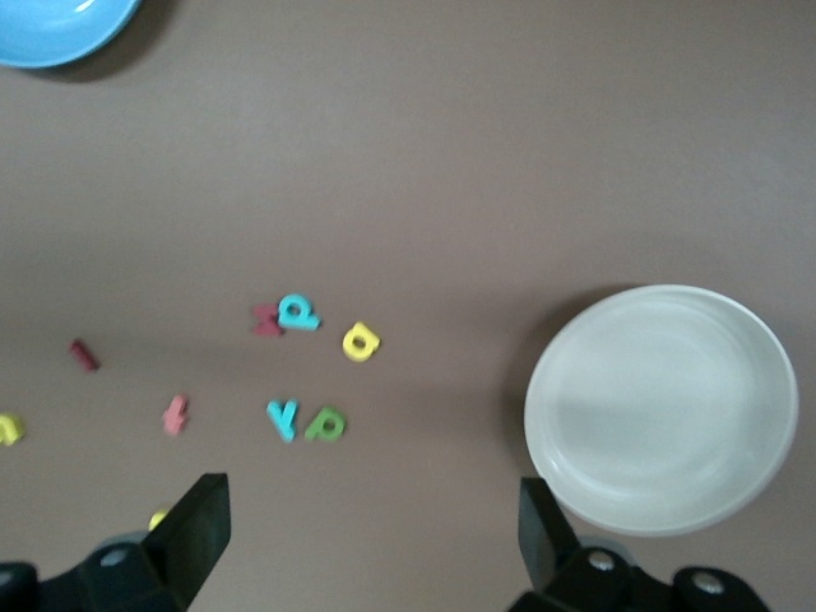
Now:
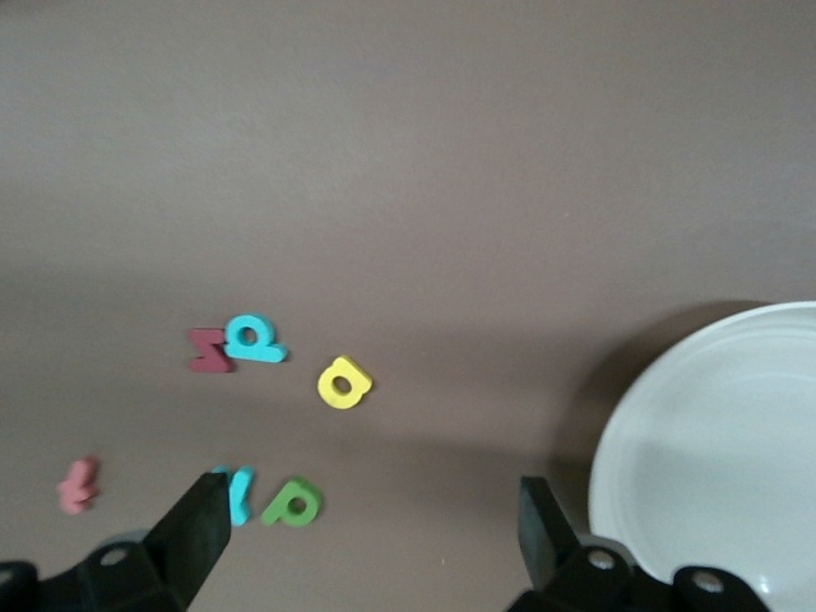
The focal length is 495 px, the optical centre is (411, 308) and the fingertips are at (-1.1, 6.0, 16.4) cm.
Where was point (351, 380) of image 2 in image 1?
[365, 339]
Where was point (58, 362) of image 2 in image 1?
[160, 328]
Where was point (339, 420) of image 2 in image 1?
[357, 367]
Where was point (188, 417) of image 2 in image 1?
[251, 366]
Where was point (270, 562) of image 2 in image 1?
[311, 465]
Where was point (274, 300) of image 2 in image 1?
[312, 283]
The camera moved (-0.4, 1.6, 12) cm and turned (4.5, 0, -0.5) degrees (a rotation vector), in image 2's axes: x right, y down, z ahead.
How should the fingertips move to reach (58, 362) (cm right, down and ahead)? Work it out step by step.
Same point in image 1: (160, 328)
Lens distortion: small
With the camera's turn undone = (160, 328) rotated by (-4.5, 0, 0.5) degrees = (158, 365)
Parallax in x = 158 − 58 = 100 px
Pixels from centre = 158 − 411 = -253 px
Depth = (focal length × move right − pixels from centre × move ahead) ÷ parallax = (495 × (-0.4) − (-253) × 12) ÷ 100 = (-198 − (-3036)) ÷ 100 = 2838 ÷ 100 = 28.4 cm
Right of the camera ≈ -20.5 cm
Down from the camera ≈ 3.2 cm
Offset = (right, down, depth) − fingertips = (-20.5, 3.2, 28.4) − (-1.1, 6.0, 16.4) = (-19.4, -2.8, 12.0) cm
Is that point where the fingertips would close? no
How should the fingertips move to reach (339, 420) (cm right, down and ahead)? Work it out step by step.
Same point in image 1: (357, 367)
Lens distortion: small, but there's too little parallax to triangulate reliably
Depth by eye ≈ 27.8 cm
Right of the camera = (x − centre x) × depth ÷ focal length = (339 − 411) × 27.8 ÷ 495 = -4.0 cm
Down from the camera = (y − centre y) × depth ÷ focal length = (420 − 308) × 27.8 ÷ 495 = 6.3 cm
Offset = (right, down, depth) − fingertips = (-4.0, 6.3, 27.8) − (-1.1, 6.0, 16.4) = (-2.9, 0.3, 11.4) cm
Is that point where the fingertips would close? no
